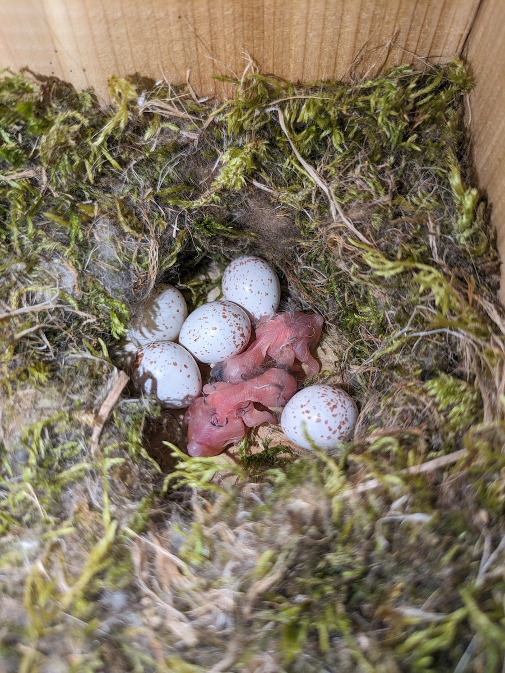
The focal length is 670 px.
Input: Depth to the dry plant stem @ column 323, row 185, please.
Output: 13.4 cm
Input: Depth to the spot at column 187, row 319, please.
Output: 14.8 cm
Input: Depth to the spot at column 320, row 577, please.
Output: 10.6 cm
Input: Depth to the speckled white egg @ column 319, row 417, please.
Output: 13.1 cm
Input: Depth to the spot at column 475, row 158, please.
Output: 12.9 cm
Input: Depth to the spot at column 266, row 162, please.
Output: 13.7 cm
